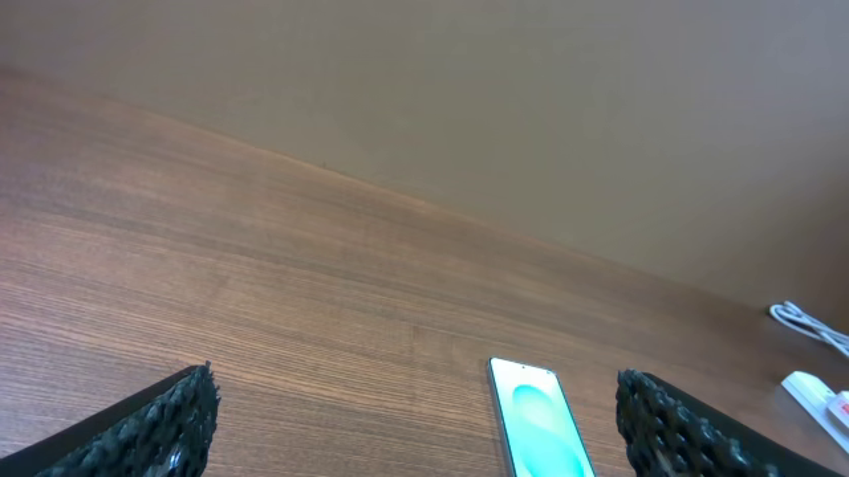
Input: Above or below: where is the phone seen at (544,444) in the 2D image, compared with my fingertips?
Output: below
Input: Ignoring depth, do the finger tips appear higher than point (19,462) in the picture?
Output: yes
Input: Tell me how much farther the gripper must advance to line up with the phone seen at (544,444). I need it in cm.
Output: 15.2 cm
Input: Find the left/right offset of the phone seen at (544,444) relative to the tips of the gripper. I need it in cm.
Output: 9.1 cm right
